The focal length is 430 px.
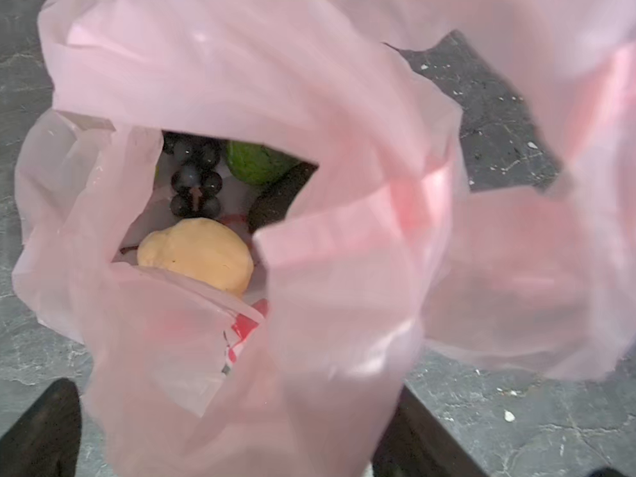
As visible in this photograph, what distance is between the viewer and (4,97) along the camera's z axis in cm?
31.0

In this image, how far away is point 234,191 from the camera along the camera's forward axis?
1.189 feet

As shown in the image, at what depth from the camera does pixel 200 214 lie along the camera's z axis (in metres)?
0.340

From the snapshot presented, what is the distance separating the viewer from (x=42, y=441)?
0.241 feet

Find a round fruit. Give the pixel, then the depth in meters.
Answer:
(253, 160), 0.325 meters

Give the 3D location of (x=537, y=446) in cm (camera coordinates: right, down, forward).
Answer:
(16.3, 14.6, 41.2)

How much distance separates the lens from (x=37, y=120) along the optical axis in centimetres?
31.5

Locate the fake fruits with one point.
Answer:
(204, 206)

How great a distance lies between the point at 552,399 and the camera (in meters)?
0.423

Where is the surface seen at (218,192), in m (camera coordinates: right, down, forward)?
(-0.086, -0.037, 0.357)

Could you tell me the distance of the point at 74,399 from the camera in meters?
0.085

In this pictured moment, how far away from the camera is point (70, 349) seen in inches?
12.16
